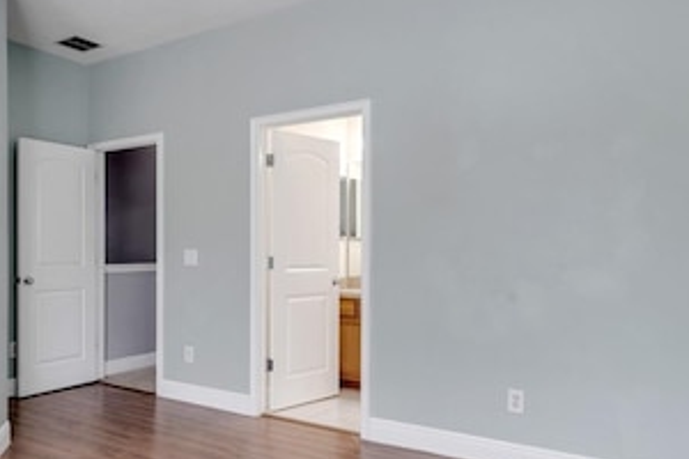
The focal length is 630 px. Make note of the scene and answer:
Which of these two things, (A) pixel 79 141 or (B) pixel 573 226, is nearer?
(B) pixel 573 226

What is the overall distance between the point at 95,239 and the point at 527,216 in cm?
339

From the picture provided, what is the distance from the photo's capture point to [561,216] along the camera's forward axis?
346cm

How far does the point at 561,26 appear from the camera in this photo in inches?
138

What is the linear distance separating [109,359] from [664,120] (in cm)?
446

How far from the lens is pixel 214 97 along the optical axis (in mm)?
4553

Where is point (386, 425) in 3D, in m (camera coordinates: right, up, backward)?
(0.22, -1.16, -3.83)

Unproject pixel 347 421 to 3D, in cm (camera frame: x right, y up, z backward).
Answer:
(-1, -129, -429)

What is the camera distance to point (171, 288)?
470 centimetres

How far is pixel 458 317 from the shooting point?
3.67m

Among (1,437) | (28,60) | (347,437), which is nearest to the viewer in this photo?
(1,437)

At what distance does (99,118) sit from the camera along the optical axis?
511cm

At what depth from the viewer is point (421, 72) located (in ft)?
12.5

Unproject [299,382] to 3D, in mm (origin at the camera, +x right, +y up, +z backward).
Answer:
(-357, -1118, -4630)

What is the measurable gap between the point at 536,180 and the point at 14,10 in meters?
3.44

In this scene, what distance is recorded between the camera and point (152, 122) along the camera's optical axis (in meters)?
4.84

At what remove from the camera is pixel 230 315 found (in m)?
4.43

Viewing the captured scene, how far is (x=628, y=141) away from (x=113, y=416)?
342cm

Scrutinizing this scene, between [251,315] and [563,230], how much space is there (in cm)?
201

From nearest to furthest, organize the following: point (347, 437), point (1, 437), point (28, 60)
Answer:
point (1, 437), point (347, 437), point (28, 60)

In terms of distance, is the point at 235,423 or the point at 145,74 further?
the point at 145,74

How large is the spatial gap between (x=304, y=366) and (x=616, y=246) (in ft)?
7.41
